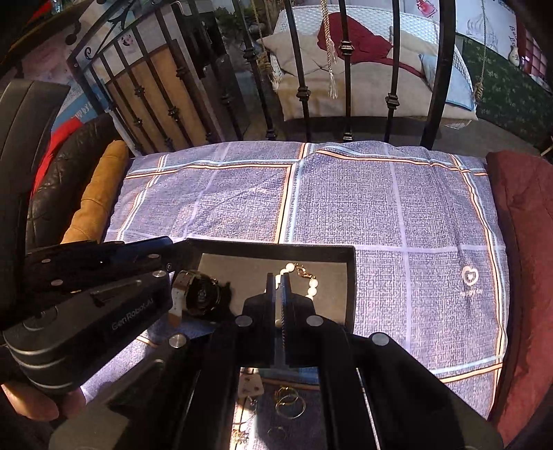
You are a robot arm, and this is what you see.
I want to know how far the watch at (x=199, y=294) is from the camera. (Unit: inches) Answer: 8.9
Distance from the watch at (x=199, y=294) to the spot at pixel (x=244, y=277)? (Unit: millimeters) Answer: 60
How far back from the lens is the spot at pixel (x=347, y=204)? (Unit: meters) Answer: 0.280
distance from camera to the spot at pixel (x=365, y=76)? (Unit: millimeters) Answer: 817
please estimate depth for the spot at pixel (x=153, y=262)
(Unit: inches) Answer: 4.1
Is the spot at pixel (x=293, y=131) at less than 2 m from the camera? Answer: Yes.
